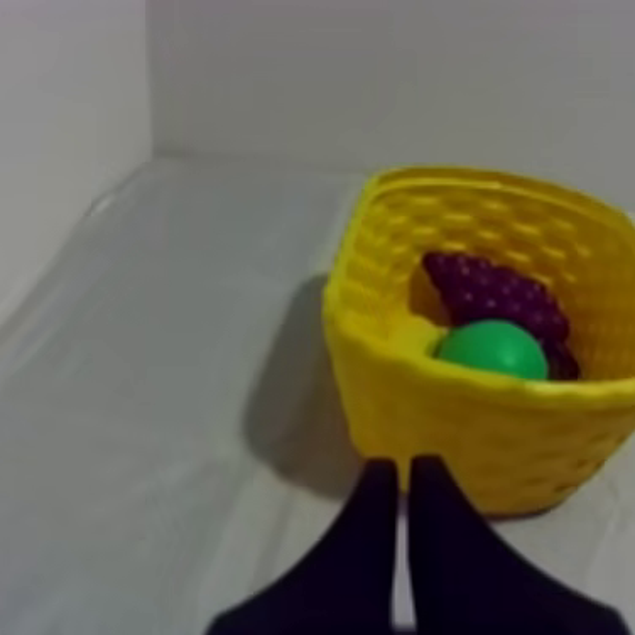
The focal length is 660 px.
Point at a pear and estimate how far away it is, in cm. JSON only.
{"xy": [492, 350], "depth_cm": 37.9}
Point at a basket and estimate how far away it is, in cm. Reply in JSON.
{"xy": [497, 431], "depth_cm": 29.5}
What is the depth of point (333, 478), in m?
0.36
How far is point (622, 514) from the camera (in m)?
0.35
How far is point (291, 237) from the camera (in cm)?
58.2
